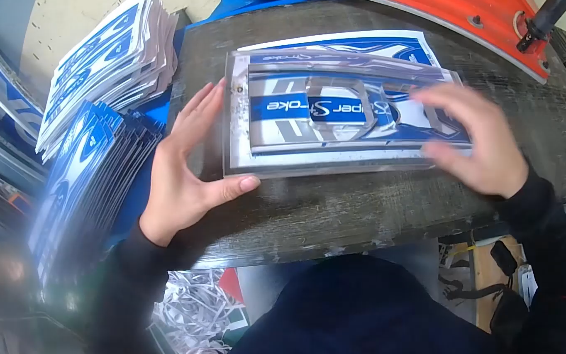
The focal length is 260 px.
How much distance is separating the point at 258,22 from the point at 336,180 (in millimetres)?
316

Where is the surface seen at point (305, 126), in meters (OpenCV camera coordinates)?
(0.021, -0.050, 0.247)

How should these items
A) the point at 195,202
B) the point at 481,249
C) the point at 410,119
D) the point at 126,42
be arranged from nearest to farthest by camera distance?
the point at 195,202, the point at 410,119, the point at 126,42, the point at 481,249

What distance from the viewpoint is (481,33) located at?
0.264 m

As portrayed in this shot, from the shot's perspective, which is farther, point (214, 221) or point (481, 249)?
point (481, 249)

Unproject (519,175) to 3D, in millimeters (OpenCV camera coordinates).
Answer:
(230, -10, 171)

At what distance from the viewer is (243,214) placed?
296mm

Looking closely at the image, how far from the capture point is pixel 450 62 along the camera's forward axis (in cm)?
31.8

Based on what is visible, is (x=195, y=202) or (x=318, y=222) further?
(x=318, y=222)

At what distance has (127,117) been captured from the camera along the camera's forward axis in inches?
14.83

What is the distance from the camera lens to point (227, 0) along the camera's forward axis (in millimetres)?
534

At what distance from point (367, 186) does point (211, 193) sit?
17.2 centimetres

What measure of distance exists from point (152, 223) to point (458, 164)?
295mm

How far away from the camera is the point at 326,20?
0.371 metres

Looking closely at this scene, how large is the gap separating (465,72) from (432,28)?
0.364ft

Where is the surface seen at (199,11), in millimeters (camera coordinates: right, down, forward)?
(-365, -694, 860)

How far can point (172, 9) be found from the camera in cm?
83.9

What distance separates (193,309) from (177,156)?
1.329m

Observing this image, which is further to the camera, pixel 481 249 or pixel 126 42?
pixel 481 249

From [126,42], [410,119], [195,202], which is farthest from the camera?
[126,42]

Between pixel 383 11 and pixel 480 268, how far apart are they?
65.5cm

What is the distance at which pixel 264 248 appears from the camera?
0.913 ft

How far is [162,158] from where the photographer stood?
221 mm
